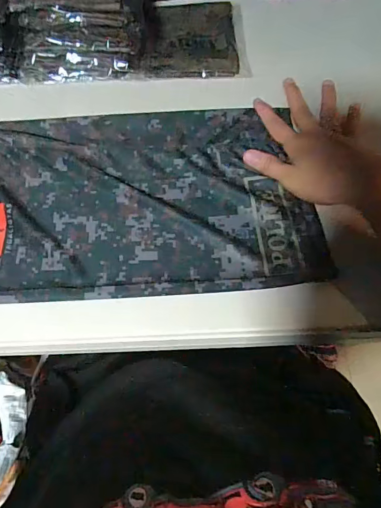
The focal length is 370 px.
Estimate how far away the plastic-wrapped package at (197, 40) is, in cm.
48.1
